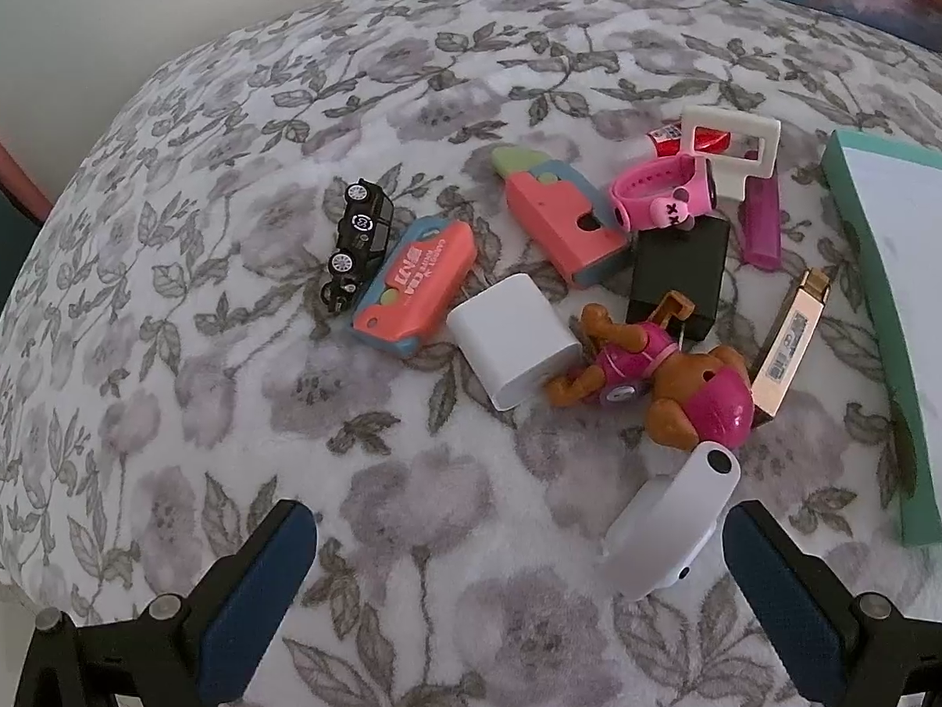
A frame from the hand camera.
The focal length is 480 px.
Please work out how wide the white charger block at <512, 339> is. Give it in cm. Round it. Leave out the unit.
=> 4
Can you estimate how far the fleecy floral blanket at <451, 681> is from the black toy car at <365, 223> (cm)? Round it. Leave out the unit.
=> 22
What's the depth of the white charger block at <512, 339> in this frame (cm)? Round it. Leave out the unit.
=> 19
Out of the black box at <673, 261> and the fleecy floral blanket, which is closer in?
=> fleecy floral blanket
